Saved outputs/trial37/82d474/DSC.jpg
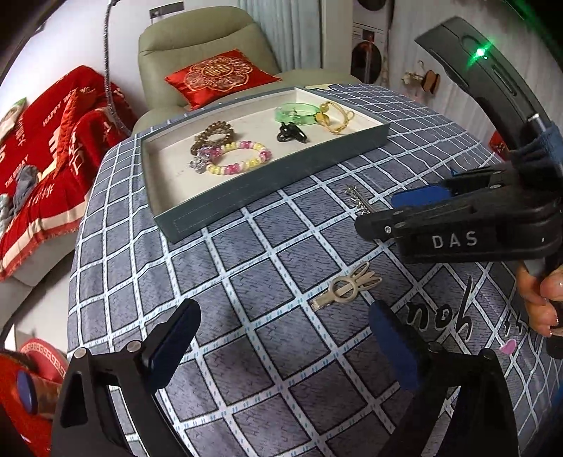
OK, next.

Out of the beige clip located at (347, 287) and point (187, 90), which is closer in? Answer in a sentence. From the camera's viewpoint, the closer of the beige clip located at (347, 287) and point (187, 90) is the beige clip located at (347, 287).
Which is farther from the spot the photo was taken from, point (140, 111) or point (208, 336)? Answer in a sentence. When point (140, 111) and point (208, 336) are compared by camera distance, the farther is point (140, 111).
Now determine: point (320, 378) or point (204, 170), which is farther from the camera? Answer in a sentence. Comparing how far point (320, 378) and point (204, 170) are from the camera, the farther is point (204, 170).
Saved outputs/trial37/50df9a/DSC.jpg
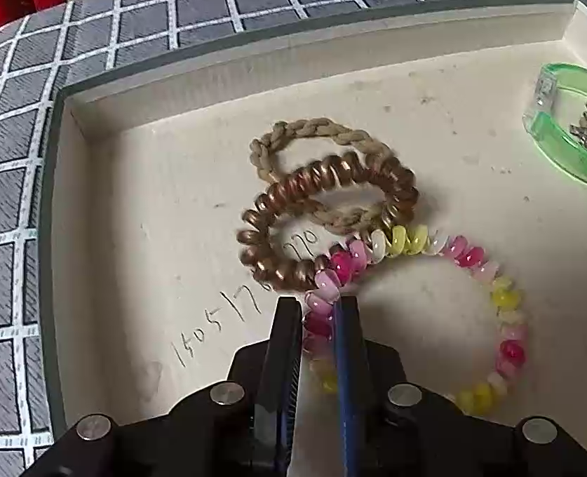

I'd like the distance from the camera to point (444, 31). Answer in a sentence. In this image, the depth of point (444, 31) is roughly 19 centimeters.
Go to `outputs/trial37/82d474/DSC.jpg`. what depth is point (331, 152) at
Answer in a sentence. The distance between the lens and point (331, 152) is 21 centimeters.
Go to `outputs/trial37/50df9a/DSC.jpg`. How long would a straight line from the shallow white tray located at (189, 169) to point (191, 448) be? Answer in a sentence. The direct distance between the shallow white tray located at (189, 169) and point (191, 448) works out to 12 centimeters.
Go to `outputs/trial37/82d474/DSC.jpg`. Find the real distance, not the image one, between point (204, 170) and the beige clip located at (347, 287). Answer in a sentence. Between point (204, 170) and the beige clip located at (347, 287), the distance is 19 centimeters.
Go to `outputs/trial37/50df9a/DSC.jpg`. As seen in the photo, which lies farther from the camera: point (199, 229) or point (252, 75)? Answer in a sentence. Comparing point (199, 229) with point (252, 75), the object at greater depth is point (252, 75).
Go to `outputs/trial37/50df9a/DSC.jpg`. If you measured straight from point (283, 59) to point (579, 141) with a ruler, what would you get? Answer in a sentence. Point (579, 141) lies at a distance from point (283, 59) of about 14 centimeters.
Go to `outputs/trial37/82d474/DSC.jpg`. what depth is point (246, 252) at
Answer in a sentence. The depth at point (246, 252) is 16 centimeters.
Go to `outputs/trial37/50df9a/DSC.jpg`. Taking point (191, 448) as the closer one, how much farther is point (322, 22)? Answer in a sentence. The distance from the camera to point (322, 22) exceeds that to point (191, 448) by 11 centimeters.
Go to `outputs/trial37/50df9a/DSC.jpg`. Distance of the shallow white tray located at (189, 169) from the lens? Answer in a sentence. The camera sees the shallow white tray located at (189, 169) at a depth of 17 centimeters.
